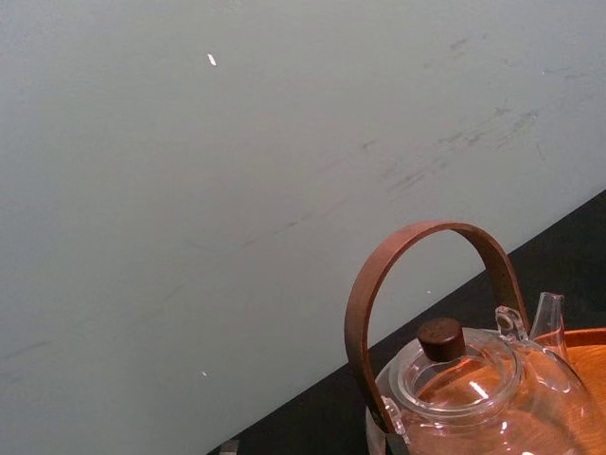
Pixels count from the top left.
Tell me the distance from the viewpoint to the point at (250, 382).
Around 43.8 centimetres
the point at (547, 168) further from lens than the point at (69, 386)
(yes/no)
Yes
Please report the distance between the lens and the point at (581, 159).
Around 50.8 centimetres
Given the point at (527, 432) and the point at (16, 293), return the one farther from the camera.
The point at (16, 293)
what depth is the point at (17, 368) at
Around 37.8 centimetres
